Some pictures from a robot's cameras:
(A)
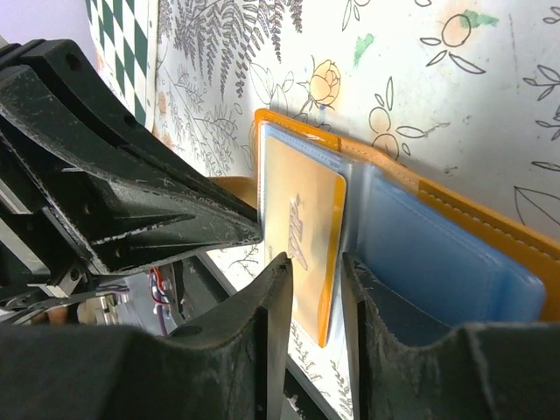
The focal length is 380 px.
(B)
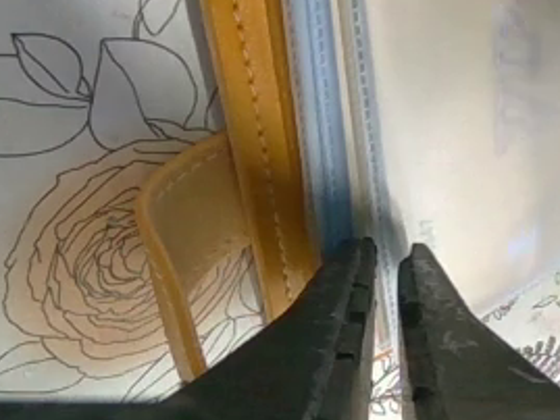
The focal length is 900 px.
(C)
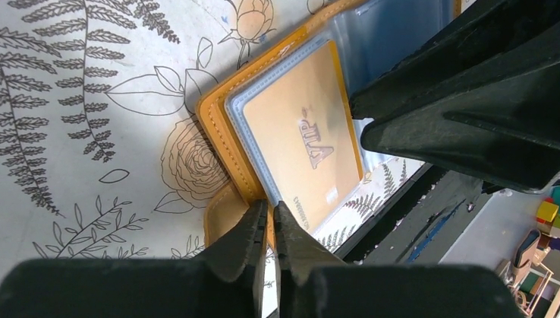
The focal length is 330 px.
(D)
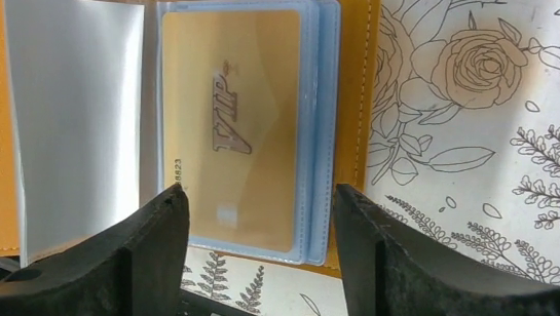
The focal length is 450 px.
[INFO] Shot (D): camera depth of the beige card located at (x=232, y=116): 156 millimeters
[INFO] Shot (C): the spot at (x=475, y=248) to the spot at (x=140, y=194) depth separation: 324 millimeters
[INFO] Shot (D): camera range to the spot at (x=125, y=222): 108 millimeters
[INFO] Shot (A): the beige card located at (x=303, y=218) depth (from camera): 155 millimeters
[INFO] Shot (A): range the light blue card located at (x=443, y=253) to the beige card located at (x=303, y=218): 68 millimeters
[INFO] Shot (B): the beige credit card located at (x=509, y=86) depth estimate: 144 millimeters
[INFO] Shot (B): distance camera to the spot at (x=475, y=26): 133 millimeters
